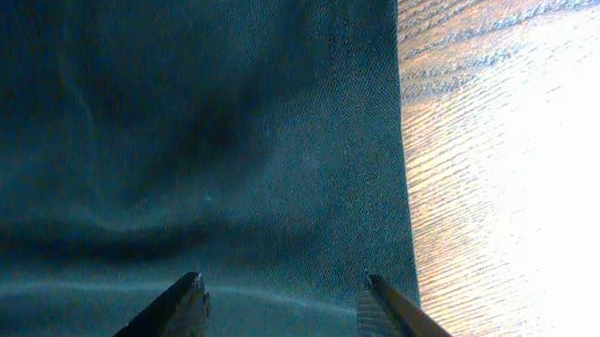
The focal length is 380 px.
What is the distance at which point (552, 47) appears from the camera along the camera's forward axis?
12.7 centimetres

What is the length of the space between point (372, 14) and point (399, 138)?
1.85 inches

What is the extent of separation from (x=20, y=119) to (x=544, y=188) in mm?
230

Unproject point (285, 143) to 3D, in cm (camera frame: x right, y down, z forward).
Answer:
(-0.6, -1.0, 15.5)

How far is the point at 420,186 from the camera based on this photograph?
152 mm

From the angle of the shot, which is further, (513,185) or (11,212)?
(11,212)

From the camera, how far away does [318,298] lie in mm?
180

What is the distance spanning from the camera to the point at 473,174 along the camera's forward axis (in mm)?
147

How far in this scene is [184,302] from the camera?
0.078m

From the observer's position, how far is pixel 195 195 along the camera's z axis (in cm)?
17.1

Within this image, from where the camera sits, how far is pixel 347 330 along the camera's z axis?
184 millimetres

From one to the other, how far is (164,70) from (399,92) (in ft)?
0.310

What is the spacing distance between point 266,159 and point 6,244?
165 millimetres

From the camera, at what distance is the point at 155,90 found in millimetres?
156

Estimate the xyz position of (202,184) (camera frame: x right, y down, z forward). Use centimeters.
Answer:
(-4.4, 0.7, 16.9)

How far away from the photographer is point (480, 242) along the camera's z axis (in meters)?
0.156

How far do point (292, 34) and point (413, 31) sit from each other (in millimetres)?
43

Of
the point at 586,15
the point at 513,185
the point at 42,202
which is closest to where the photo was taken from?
the point at 586,15

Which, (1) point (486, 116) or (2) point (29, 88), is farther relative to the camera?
(2) point (29, 88)

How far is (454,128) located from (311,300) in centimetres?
10.1

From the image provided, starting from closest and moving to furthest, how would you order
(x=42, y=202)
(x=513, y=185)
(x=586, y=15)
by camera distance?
(x=586, y=15) → (x=513, y=185) → (x=42, y=202)

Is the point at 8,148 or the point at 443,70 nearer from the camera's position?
the point at 443,70

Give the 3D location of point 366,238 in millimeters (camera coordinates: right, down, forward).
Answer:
(28, 30, 164)
